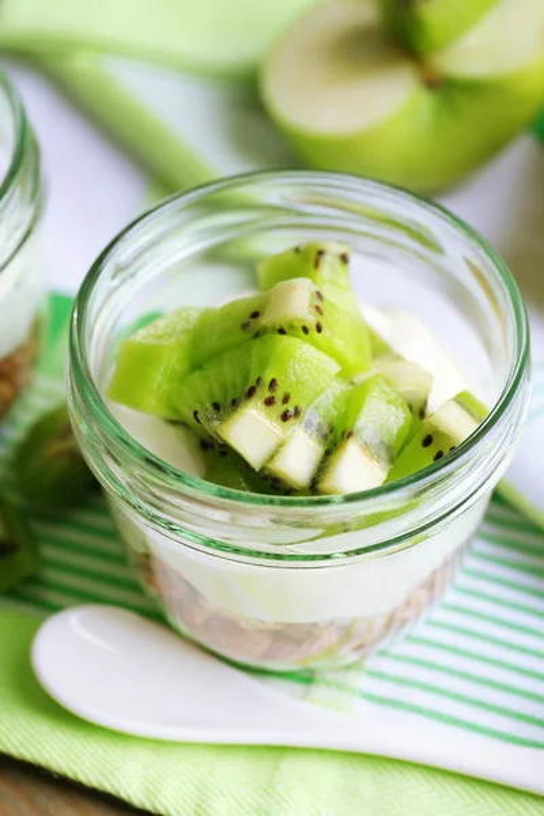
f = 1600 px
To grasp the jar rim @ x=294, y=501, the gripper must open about 81 millimetres.
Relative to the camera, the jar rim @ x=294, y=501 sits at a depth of 267 millimetres.
